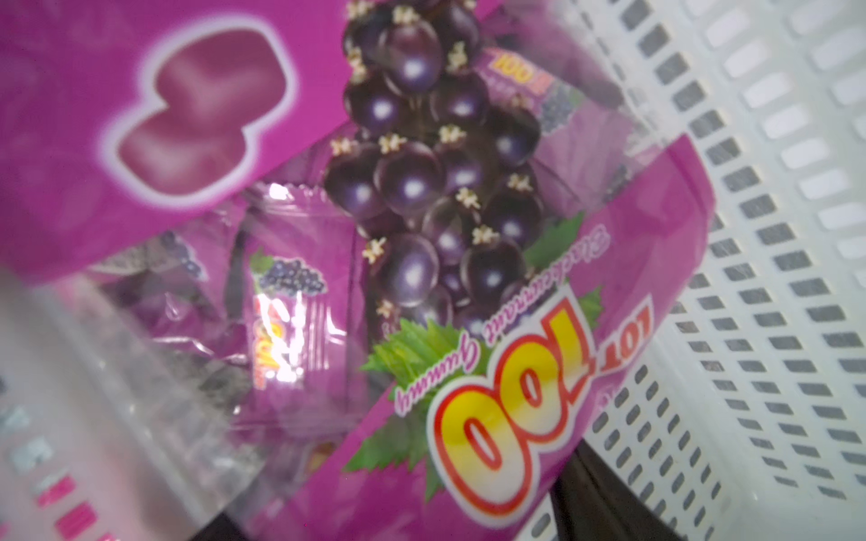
**Question:** Estimate the distance from the fingertips to the purple candy bag at x=323, y=295. Use mm. No need to be exact. Write numbers in words.
**Answer:** Fifty-eight millimetres.

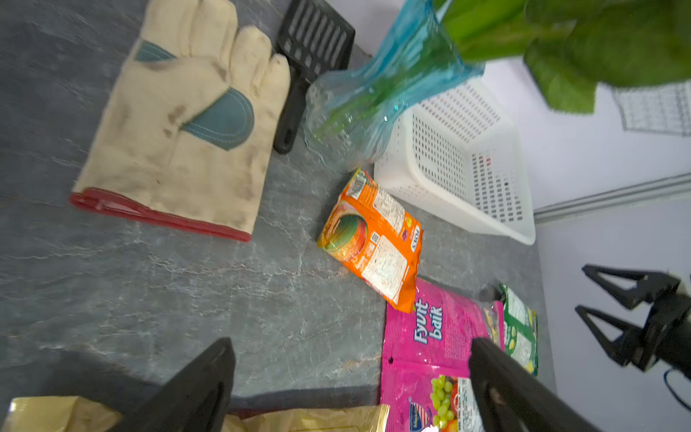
**Question:** Estimate the distance from the fingertips to the purple candy bag at x=428, y=395. Use mm. No need to be exact. Write numbers in words.
**Answer:** Three hundred millimetres.

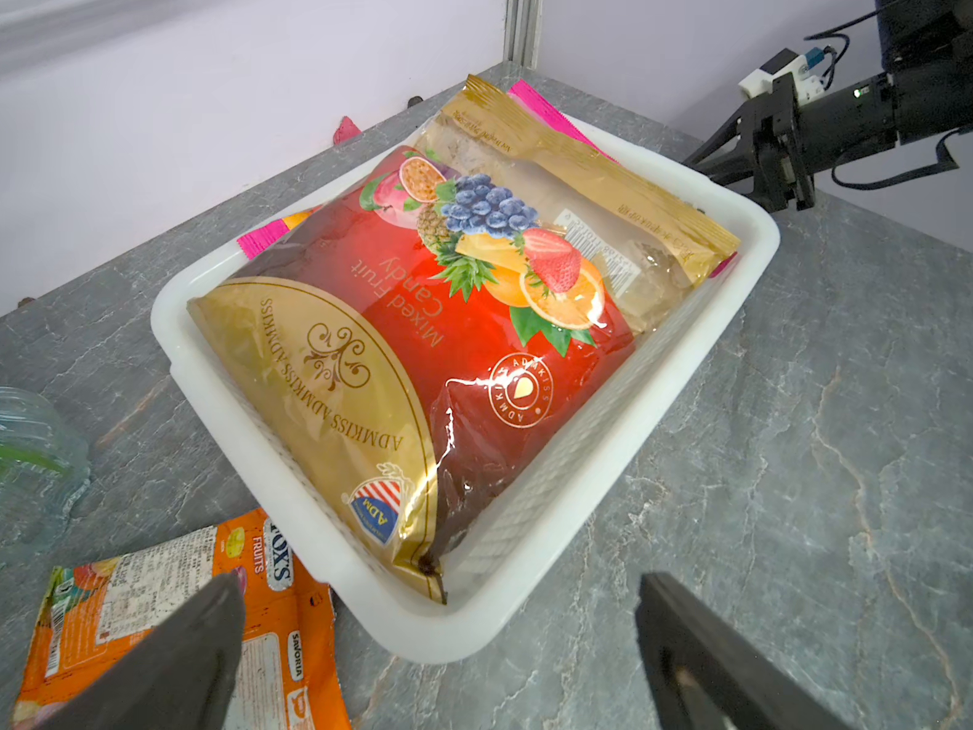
**Question:** Estimate the distance from the fingertips to the white basket at x=521, y=532. Use mm. No need to be exact. Write numbers in words.
**Answer:** One hundred five millimetres.

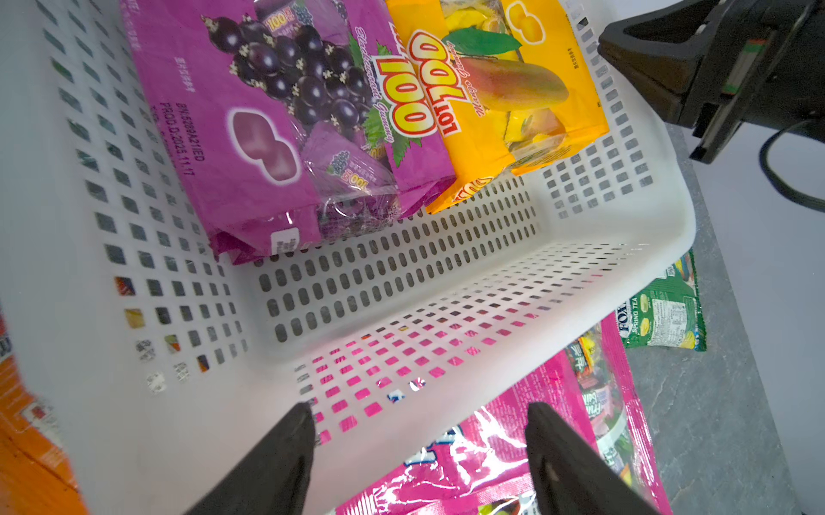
**Question:** Estimate the distance from the fingertips to the magenta bag at x=305, y=158. Use mm. No need to be exact. Write numbers in words.
**Answer:** One hundred twenty-five millimetres.

